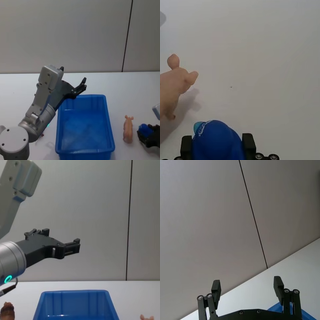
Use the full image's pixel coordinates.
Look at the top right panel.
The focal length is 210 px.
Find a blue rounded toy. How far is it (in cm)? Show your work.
Pixel: (218, 157)
Opposite edges: (192, 154), (243, 151)
Span in pixels = √((243 − 192)² + (154 − 151)²) = 51 px
Real span ≈ 3.7 cm
Distance from the camera = focal length × real span / span in pixels = 210 × 3.7 / 51 = 15.2 cm
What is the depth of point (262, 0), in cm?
32.1
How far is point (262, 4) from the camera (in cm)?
31.6
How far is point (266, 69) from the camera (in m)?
0.247
